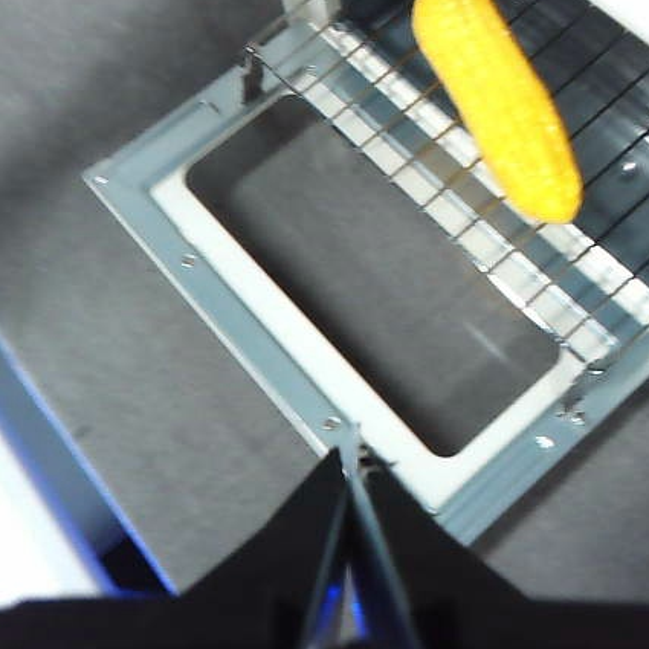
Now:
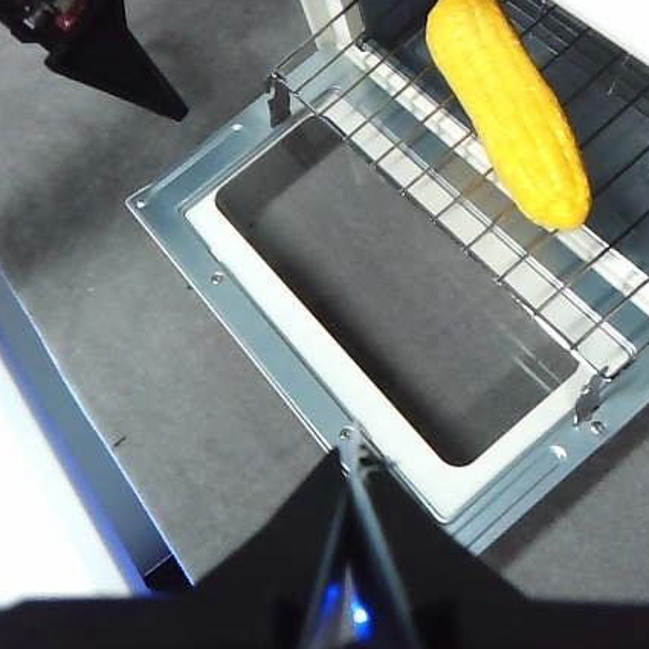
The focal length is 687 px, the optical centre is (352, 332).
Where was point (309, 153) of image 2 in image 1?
[279, 134]
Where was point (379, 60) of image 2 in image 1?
[358, 42]
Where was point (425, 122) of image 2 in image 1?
[407, 111]
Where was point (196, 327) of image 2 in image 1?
[161, 312]
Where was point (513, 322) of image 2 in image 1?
[490, 314]
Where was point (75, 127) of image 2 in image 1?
[18, 92]
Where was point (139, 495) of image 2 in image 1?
[103, 490]
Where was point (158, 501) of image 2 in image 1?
[123, 496]
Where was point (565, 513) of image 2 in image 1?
[544, 502]
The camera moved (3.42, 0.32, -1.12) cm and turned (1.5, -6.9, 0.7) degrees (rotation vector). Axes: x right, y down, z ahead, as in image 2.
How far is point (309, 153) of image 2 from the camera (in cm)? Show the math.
Match in image 1: (279, 134)
Lens distortion: small
Without the rotation = (279, 134) rotated by (-1.5, 6.9, -0.7) degrees = (360, 155)
Parallax in x = 360 - 309 = 51 px
Pixels from centre = 360 - 352 = 8 px
Depth = (focal length * move right - pixels from centre * move ahead) / parallax = (687 * 3.42 - 8 * (-1.12)) / 51 = (2349.54 - (-8.96)) / 51 = 2358.5 / 51 = 46.2 cm
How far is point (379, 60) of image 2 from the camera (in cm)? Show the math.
Match in image 1: (358, 42)
Lens distortion: small
Without the rotation = (358, 42) rotated by (-1.5, 6.9, -0.7) degrees = (437, 60)
Parallax in x = 437 - 379 = 58 px
Pixels from centre = 437 - 352 = 85 px
Depth = (focal length * move right - pixels from centre * move ahead) / parallax = (687 * 3.42 - 85 * (-1.12)) / 58 = (2349.54 - (-95.2)) / 58 = 2444.74 / 58 = 42.2 cm
